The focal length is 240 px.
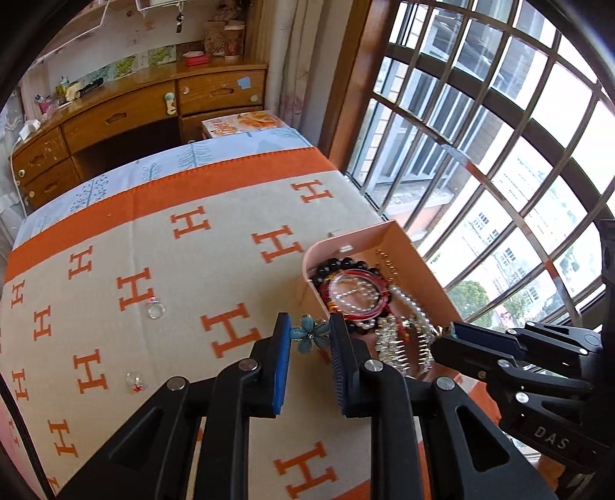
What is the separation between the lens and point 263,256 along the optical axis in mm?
259

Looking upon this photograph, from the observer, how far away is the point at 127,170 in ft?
1.031

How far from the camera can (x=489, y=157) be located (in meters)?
0.383

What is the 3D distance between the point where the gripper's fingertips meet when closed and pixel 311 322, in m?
0.006

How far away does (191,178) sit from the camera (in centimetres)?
31.5

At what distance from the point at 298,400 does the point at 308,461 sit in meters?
0.060

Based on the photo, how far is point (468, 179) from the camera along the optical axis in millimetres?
470

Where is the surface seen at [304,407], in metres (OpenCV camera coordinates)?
(-0.002, 0.127, 0.179)

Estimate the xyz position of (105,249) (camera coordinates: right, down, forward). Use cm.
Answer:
(-25.9, -1.5, 22.5)

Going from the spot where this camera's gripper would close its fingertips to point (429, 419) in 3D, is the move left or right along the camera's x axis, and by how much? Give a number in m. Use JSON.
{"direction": "right", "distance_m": 0.042}

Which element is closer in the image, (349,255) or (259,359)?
(259,359)

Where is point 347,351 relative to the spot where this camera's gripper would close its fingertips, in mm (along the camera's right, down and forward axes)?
(17, 2, -41)

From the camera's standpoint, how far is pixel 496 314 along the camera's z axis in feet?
1.548

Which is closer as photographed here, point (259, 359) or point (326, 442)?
point (259, 359)

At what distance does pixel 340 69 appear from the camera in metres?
0.571

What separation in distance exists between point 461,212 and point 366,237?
0.421 meters

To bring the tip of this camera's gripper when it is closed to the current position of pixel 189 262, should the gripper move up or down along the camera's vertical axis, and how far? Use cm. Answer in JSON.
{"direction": "up", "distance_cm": 3.3}

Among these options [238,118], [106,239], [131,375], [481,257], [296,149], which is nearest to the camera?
[131,375]

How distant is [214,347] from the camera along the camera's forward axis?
19.5 centimetres

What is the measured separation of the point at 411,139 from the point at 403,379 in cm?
131.5

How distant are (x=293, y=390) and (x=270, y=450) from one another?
6.0cm

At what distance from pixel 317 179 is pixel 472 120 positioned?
42.4cm

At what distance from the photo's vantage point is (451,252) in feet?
1.891

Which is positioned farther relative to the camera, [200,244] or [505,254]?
[505,254]

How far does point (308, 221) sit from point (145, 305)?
218mm

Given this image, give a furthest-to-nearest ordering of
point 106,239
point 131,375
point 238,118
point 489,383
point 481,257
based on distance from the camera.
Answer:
point 238,118 → point 481,257 → point 106,239 → point 131,375 → point 489,383

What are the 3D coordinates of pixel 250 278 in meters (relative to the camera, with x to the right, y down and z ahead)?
(-0.058, 0.018, 0.242)
